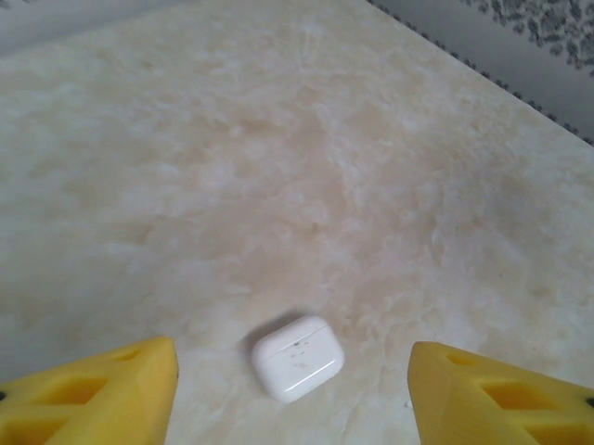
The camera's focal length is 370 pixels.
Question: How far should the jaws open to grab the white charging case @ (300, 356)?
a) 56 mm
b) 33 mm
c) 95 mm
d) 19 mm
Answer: a

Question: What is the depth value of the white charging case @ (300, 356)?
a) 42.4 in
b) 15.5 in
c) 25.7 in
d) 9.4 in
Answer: d

